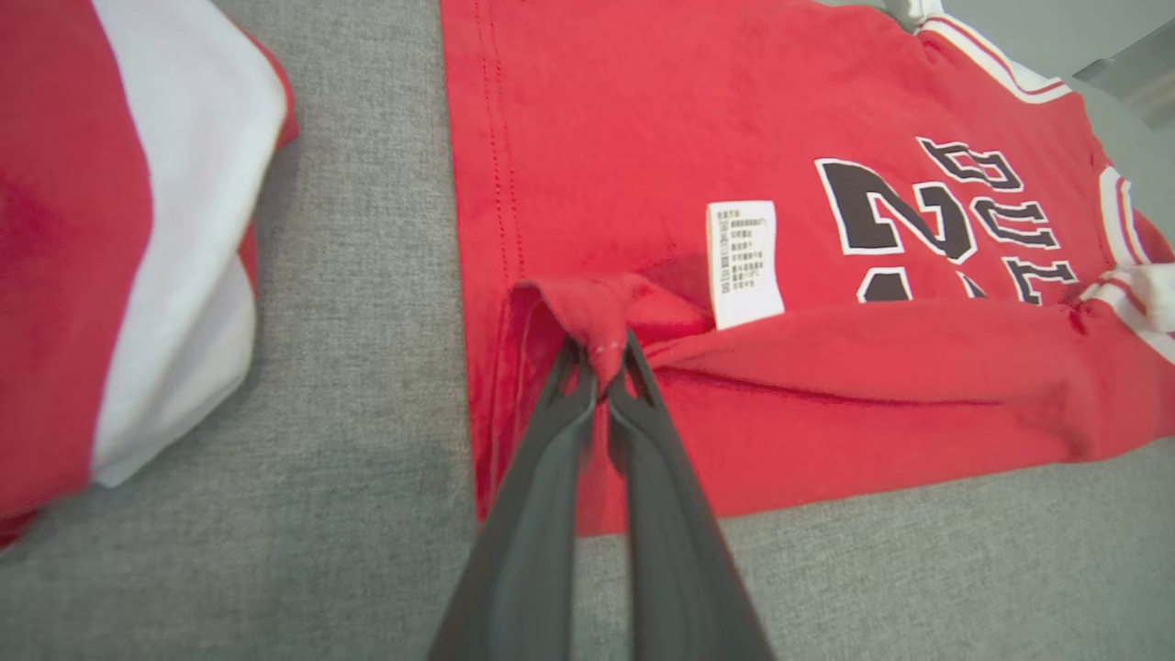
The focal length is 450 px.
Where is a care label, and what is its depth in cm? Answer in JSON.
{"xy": [744, 263], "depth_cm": 12.0}
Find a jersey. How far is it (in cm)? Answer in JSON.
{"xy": [643, 118], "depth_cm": 15.9}
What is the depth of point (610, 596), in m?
0.112
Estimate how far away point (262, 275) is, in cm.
10.8
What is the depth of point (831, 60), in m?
0.204
